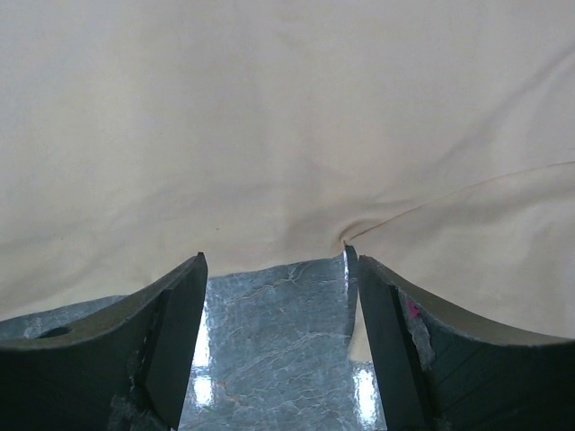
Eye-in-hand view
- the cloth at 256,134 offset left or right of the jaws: Left 2 centimeters.
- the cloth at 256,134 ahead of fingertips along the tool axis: 14 centimeters.
